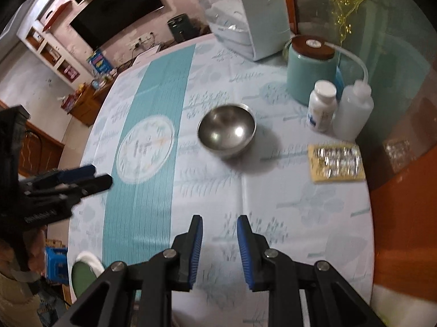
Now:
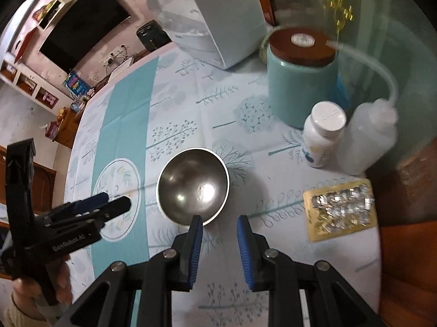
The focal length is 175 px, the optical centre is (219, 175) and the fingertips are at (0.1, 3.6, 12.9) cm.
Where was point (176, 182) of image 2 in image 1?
[214, 126]
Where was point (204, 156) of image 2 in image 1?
[238, 110]
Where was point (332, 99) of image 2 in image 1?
[329, 80]
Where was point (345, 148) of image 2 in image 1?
[339, 118]
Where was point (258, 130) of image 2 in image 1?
[276, 103]
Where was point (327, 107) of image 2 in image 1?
[325, 83]
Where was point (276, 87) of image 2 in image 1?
[292, 73]
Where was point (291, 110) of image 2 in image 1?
[302, 89]
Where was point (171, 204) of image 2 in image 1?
[207, 141]
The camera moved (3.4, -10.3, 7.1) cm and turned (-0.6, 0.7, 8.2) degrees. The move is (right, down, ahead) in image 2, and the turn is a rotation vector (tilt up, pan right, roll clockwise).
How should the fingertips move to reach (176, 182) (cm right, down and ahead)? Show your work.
In image 1: (214, 126)
Lens distortion: small
With the camera's turn undone = (214, 126) rotated by (0.6, -0.7, -8.2) degrees = (205, 125)
Parallax in y = 125 - 182 = -57 px
Pixels from centre = 125 - 175 = -50 px
Depth = (focal length * move down - pixels from centre * move ahead) / parallax = (175 * (-10.3) - (-50) * 7.1) / (-57) = (-1802.5 - (-355)) / (-57) = -1447.5 / (-57) = 25.4 cm
Right of the camera ≈ -6.4 cm
Down from the camera ≈ 1.1 cm
Offset = (right, down, depth) - fingertips = (-6.4, 1.1, 25.4) - (0.1, 3.6, 12.9) = (-6.5, -2.5, 12.5) cm
Would closing now pinch that exact spot? no
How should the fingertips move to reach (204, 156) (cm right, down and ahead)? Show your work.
In image 1: (238, 110)
Lens distortion: too large to triangulate
Depth ≈ 23.5 cm
Right of the camera = (x - centre x) * depth / focal length = (204 - 219) * 23.5 / 175 = -2.0 cm
Down from the camera = (y - centre y) * depth / focal length = (156 - 175) * 23.5 / 175 = -2.6 cm
Offset = (right, down, depth) - fingertips = (-2.0, -2.6, 23.5) - (0.1, 3.6, 12.9) = (-2.1, -6.2, 10.6) cm
Would closing now pinch that exact spot? no
